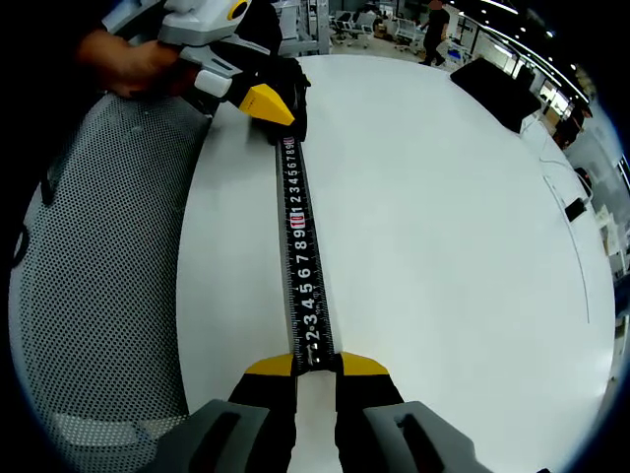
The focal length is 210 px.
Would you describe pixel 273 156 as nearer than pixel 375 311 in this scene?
No

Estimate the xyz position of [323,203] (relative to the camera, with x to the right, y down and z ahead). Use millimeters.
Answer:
(5, -38, 168)

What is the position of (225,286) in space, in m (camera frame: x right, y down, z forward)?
(-0.069, 0.028, 0.146)

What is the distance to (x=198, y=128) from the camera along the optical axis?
0.767ft

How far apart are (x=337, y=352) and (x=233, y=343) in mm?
73

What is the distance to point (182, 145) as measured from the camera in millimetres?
209

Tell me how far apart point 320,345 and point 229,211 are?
13.3 centimetres

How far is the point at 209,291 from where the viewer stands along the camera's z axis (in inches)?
5.70

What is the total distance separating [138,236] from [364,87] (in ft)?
1.154

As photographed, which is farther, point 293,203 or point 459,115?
point 459,115

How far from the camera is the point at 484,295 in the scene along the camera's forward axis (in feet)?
0.438

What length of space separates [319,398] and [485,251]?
18.6 centimetres

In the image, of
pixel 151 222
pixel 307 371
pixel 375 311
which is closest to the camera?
pixel 307 371

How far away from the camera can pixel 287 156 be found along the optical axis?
174 mm

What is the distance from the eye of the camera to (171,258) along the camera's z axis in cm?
17.6

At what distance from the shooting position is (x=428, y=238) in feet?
0.503

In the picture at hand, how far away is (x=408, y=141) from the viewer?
0.194 metres

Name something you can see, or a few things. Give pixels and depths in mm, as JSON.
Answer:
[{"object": "blade", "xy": [297, 247], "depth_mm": 134}]
